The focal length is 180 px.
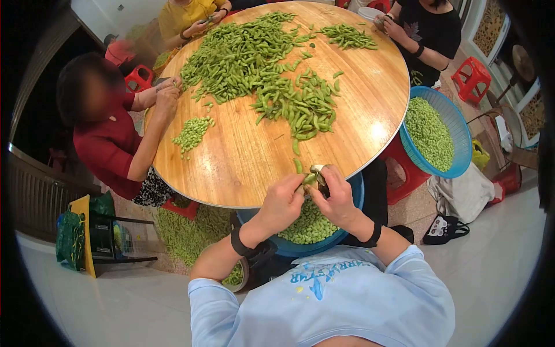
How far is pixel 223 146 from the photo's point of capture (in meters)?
0.48

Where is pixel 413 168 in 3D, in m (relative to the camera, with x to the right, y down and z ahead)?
(0.598, 0.006, 0.633)

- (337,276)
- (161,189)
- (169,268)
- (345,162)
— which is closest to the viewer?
(337,276)

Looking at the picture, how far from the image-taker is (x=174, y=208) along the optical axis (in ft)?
4.10

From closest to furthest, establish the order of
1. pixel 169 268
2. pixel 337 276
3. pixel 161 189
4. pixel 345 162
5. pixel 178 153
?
pixel 337 276 → pixel 345 162 → pixel 178 153 → pixel 161 189 → pixel 169 268

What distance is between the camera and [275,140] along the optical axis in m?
0.46

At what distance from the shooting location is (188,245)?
3.730ft

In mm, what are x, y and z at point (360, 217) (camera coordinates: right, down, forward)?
(159, 98, 317)

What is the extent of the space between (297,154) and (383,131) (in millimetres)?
236

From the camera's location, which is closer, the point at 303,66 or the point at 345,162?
the point at 345,162

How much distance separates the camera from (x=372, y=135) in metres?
0.40

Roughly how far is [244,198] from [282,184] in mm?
163

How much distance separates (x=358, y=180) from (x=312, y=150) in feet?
0.67

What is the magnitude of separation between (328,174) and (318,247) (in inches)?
11.97

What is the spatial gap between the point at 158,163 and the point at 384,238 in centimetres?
71.3

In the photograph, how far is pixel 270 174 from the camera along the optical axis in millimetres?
431

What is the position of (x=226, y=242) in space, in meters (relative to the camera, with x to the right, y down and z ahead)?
(-0.104, 0.144, 0.308)

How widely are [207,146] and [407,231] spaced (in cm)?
119.3

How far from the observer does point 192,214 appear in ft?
3.94

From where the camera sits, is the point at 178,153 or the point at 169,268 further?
the point at 169,268

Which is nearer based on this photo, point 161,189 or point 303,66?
point 303,66

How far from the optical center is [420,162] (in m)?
0.50

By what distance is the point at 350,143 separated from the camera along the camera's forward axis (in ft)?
1.35
